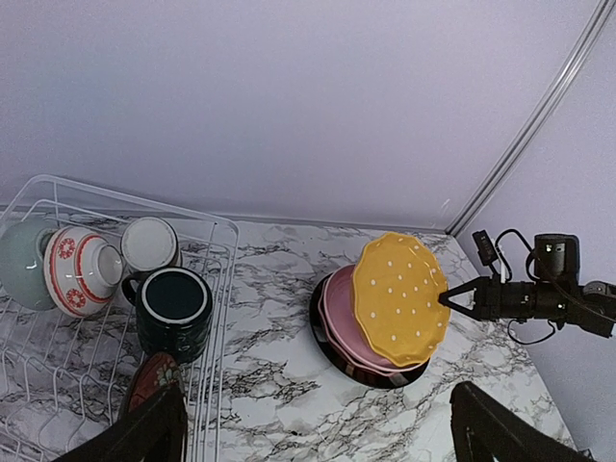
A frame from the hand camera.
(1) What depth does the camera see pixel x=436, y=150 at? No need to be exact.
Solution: ~66 centimetres
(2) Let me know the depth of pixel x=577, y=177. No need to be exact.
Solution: ~58 centimetres
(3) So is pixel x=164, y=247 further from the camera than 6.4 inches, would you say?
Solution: yes
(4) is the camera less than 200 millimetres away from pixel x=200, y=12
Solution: no
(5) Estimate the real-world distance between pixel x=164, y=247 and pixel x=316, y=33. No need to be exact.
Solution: ~36 centimetres
